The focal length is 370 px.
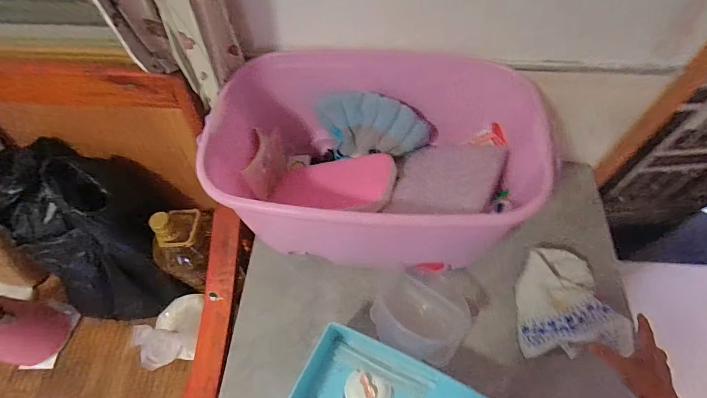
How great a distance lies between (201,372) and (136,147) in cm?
63.1

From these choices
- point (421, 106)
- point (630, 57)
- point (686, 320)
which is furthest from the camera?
point (686, 320)

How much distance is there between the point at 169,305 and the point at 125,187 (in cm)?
28.4

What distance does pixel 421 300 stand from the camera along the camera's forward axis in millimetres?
700

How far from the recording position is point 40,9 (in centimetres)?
99.6

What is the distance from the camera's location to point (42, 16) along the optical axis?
3.312ft

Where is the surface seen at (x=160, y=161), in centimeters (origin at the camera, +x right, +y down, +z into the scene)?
(-53.2, -10.2, 104.4)

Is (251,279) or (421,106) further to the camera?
(421,106)

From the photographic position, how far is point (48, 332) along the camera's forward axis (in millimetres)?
925

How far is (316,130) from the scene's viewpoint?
2.827ft

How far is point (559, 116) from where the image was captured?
763 mm

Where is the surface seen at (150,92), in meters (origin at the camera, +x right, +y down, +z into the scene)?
(-0.381, -0.199, 0.716)

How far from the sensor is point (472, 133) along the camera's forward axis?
80.3cm

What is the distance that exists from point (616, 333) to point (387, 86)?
2.227 feet

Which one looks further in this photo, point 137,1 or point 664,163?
point 664,163

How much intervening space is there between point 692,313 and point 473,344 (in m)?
1.151

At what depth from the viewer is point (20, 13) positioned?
98.2 cm

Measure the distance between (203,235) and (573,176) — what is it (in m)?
0.853

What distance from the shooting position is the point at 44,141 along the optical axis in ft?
2.609

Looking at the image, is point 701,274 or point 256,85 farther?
point 701,274

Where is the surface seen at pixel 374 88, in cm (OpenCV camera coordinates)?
(5.0, -25.3, 85.8)

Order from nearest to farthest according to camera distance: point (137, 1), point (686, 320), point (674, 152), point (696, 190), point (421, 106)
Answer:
1. point (137, 1)
2. point (421, 106)
3. point (674, 152)
4. point (696, 190)
5. point (686, 320)

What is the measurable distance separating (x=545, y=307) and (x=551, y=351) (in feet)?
0.277
